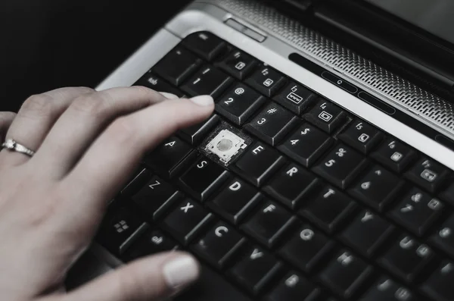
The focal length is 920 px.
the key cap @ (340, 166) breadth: 0.7 inches
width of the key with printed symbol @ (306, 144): 0.7 inches
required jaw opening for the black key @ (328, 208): 0.8 inches
